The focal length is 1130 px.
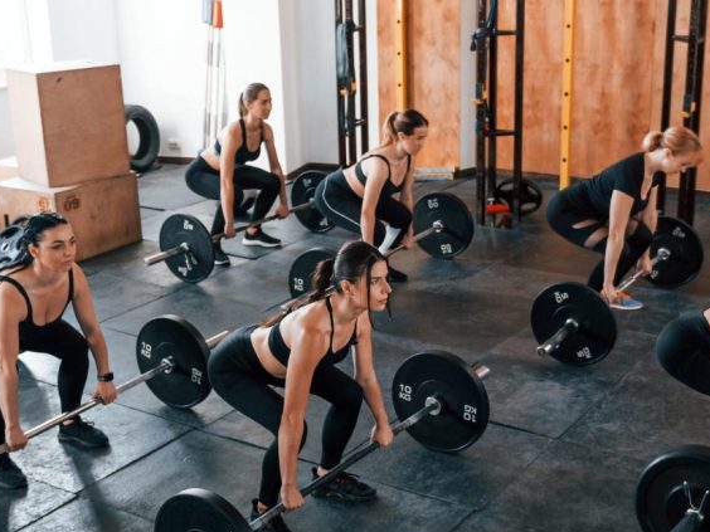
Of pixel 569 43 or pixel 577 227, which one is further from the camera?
pixel 569 43

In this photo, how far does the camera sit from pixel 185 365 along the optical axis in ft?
14.2

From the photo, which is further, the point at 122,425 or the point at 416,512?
the point at 122,425

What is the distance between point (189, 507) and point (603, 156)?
5435 millimetres

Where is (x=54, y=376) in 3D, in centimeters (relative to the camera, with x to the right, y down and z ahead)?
(-131, 49, 491)

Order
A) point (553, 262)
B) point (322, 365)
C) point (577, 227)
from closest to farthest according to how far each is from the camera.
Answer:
point (322, 365)
point (577, 227)
point (553, 262)

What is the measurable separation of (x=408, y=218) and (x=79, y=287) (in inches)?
92.8

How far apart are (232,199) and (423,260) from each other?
1154 millimetres

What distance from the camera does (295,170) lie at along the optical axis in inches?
325

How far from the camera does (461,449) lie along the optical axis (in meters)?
4.00

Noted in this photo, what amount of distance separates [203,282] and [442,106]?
8.62ft

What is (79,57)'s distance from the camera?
8.52m

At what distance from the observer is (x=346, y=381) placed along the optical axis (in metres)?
3.40

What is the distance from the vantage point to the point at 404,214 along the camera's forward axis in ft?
18.8

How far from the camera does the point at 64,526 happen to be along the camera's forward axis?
366cm

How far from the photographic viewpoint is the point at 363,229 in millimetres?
5470

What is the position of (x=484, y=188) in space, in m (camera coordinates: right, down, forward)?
(0.80, -0.48, 6.97)

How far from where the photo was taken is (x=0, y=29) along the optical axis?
8.05m

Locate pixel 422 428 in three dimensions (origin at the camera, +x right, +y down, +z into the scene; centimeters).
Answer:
(24, 58, 402)

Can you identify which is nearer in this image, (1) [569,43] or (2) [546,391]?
(2) [546,391]

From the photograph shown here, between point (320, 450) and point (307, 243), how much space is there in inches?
112

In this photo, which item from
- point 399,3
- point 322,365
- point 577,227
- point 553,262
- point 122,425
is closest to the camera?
point 322,365

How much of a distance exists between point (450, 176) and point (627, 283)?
3066 mm
